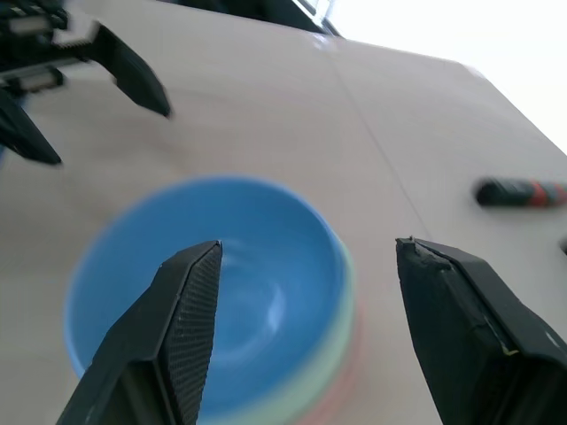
Measure how far point [67, 50] and point [431, 230] are from each other. Use cm. 35.4
delta depth point [67, 50] vs point [481, 308] in cm? 16.2
Is it the case that point [431, 230] is closer to the camera than point [475, 280]? Yes or no? No.
